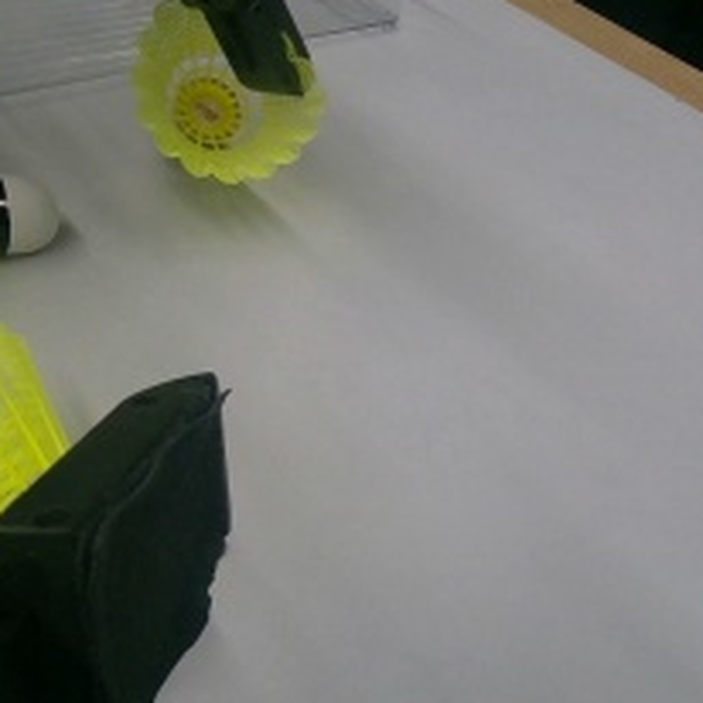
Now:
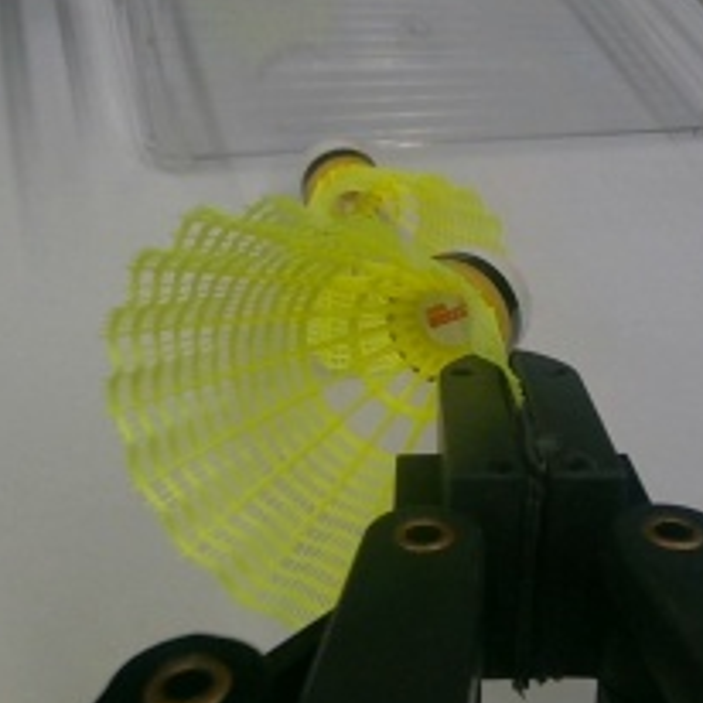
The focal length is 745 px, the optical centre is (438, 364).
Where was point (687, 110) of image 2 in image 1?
[370, 12]
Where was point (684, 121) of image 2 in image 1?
[370, 19]
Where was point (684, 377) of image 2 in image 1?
[398, 168]
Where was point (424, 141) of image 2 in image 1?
hidden
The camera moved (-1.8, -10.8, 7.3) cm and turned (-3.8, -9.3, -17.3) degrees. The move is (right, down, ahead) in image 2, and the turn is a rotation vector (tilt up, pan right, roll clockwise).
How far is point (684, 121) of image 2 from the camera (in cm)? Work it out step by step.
Match in image 1: (370, 19)
Lens distortion: small
With the camera's turn undone = (370, 19) rotated by (3.8, 9.3, 17.3) degrees = (607, -33)
Disparity in y = -33 - 121 = -154 px
Pixels from centre = -33 - 364 = -397 px
Depth = (focal length * move down - pixels from centre * move ahead) / disparity = (745 * (-10.8) - (-397) * 7.3) / (-154) = (-8046 - (-2898.1)) / (-154) = -5147.9 / (-154) = 33.4 cm
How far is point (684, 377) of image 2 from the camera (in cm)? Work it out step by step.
Match in image 1: (398, 168)
Lens distortion: small
With the camera's turn undone = (398, 168) rotated by (3.8, 9.3, 17.3) degrees = (588, 128)
Disparity in y = 128 - 377 = -249 px
Pixels from centre = 128 - 364 = -236 px
Depth = (focal length * move down - pixels from centre * move ahead) / disparity = (745 * (-10.8) - (-236) * 7.3) / (-249) = (-8046 - (-1722.8)) / (-249) = -6323.2 / (-249) = 25.4 cm
